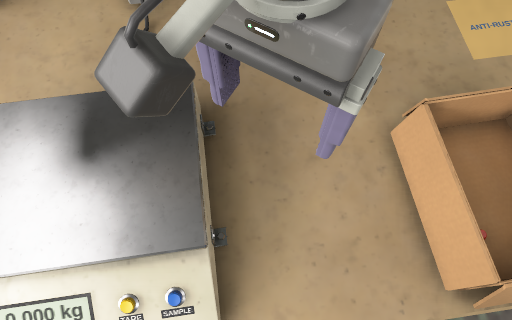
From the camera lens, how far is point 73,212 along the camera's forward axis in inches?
18.89

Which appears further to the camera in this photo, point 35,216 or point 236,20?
point 35,216

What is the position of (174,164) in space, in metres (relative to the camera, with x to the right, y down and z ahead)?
(-0.114, 0.006, 0.506)

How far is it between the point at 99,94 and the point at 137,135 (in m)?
0.10

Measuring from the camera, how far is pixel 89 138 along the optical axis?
52.3 cm

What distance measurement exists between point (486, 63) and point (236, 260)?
58.6 cm

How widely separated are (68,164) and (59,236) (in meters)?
0.10

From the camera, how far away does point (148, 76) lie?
0.398ft

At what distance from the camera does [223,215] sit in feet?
1.87

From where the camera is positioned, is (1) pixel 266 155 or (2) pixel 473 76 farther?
(2) pixel 473 76

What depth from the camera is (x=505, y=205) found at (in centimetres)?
56.9

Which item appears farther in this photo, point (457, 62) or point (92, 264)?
point (457, 62)

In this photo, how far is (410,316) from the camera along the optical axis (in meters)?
0.51

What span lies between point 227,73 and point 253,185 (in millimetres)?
336

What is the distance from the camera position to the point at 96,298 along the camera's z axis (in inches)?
18.37

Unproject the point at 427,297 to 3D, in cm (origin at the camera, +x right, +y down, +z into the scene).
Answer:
(24.6, 19.7, 52.0)

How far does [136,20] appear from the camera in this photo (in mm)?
114

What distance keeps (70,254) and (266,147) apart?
0.33 metres

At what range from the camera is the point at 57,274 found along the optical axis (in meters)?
0.47

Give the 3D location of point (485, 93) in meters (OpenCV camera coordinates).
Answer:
(0.340, -0.099, 0.539)

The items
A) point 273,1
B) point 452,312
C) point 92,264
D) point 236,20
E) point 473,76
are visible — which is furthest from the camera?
point 473,76

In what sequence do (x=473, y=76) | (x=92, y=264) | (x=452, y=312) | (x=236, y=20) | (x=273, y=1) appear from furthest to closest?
(x=473, y=76) → (x=452, y=312) → (x=92, y=264) → (x=236, y=20) → (x=273, y=1)

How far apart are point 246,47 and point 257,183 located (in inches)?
16.11
